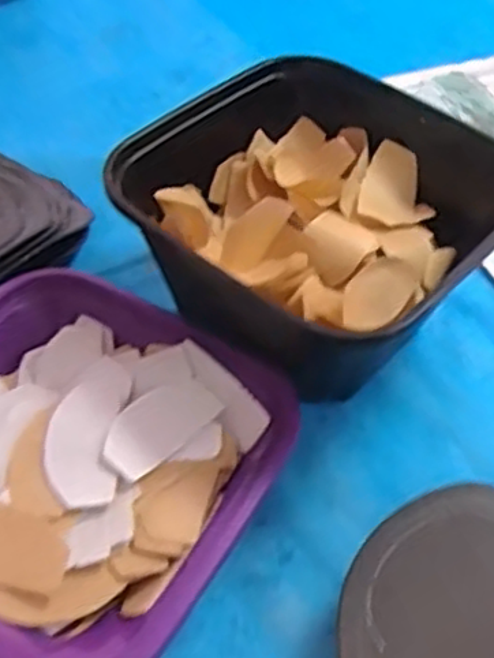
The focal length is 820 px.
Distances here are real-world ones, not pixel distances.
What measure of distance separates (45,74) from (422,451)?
0.439m

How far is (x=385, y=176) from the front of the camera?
482 mm

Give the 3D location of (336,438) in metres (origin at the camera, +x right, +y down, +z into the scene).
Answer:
(0.048, 0.059, 0.439)

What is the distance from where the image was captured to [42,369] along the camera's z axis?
0.436 metres

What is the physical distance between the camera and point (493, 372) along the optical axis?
472 mm

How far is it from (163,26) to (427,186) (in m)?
0.350

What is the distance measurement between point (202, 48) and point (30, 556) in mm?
507

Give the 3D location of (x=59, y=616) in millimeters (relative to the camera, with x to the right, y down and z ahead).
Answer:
(-80, 122, 353)

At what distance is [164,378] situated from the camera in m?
0.424

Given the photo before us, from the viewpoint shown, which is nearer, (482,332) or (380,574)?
(380,574)

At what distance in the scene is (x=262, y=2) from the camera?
77.3 cm

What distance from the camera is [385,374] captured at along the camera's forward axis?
18.34 inches

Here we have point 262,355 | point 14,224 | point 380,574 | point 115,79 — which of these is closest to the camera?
point 380,574

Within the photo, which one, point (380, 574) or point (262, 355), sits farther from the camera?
point (262, 355)

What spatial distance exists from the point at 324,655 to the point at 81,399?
0.165 meters

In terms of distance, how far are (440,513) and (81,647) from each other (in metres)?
0.165

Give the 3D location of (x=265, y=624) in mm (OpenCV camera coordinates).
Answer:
(8, 132, 370)

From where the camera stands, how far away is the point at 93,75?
667 millimetres

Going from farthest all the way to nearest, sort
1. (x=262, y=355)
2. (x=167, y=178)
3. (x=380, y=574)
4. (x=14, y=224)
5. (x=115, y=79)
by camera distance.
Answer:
(x=115, y=79)
(x=14, y=224)
(x=167, y=178)
(x=262, y=355)
(x=380, y=574)

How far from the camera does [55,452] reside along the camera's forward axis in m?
0.388

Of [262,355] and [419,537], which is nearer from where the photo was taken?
[419,537]

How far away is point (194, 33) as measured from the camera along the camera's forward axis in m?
0.728

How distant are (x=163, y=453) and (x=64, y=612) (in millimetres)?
82
